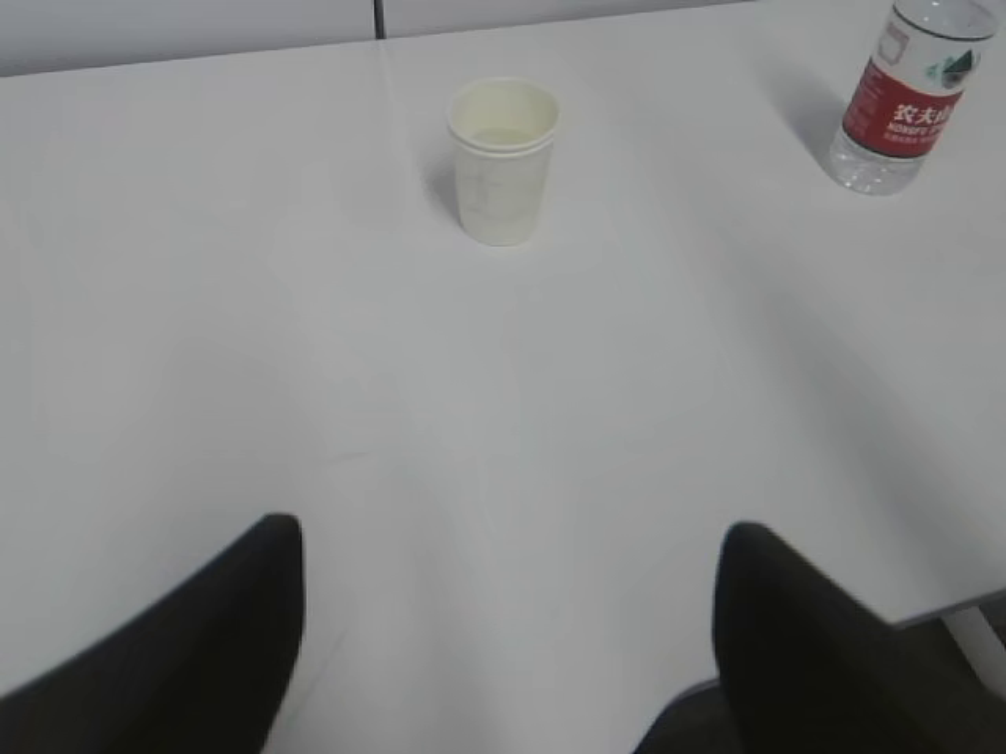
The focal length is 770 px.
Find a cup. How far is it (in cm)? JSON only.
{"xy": [500, 118], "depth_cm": 50.0}
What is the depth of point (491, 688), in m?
0.33
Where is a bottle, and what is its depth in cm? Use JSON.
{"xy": [934, 40], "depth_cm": 46.7}
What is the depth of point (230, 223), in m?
0.51
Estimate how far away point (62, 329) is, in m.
0.45
